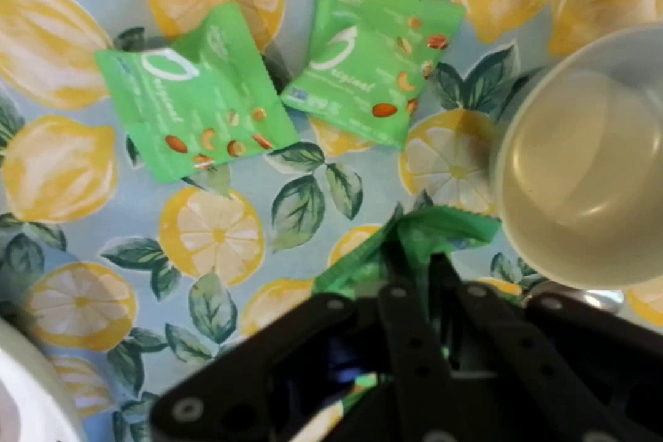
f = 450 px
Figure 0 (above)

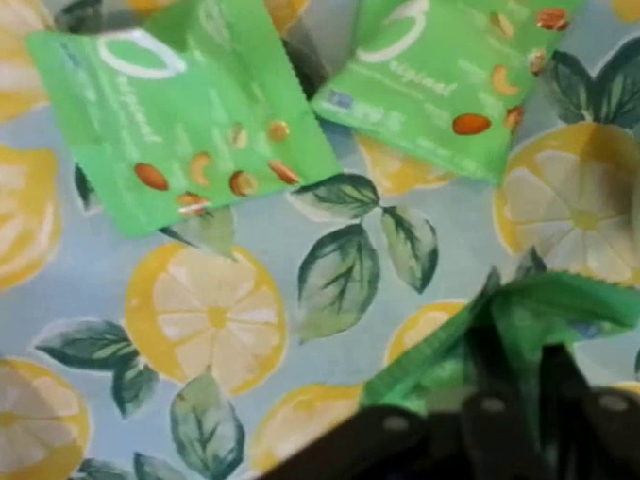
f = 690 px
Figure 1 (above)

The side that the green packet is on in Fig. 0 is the left.
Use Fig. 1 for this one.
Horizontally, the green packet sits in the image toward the left.
